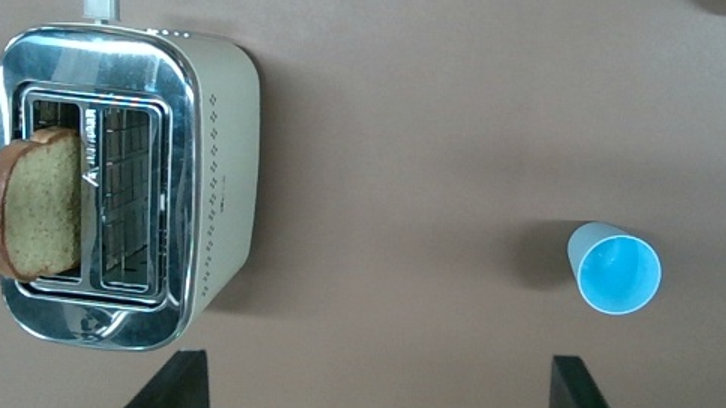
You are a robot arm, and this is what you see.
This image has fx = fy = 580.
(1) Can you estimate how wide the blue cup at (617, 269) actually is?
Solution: Edge to edge, the blue cup at (617, 269) spans 91 millimetres.
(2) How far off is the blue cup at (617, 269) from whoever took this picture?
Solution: The blue cup at (617, 269) sits 589 millimetres from the camera.
